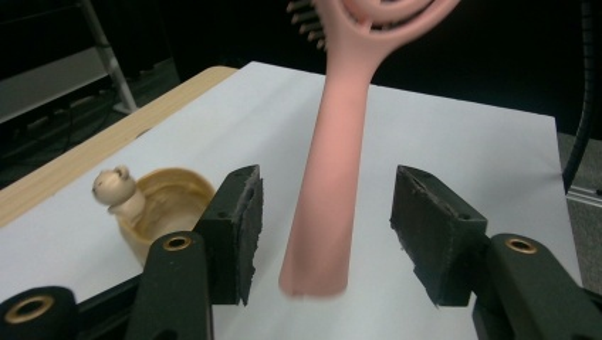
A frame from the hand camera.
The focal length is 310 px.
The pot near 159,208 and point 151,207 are 0.4 inches apart.
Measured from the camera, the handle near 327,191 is 4.7 inches away.
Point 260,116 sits 17.7 inches from the camera.
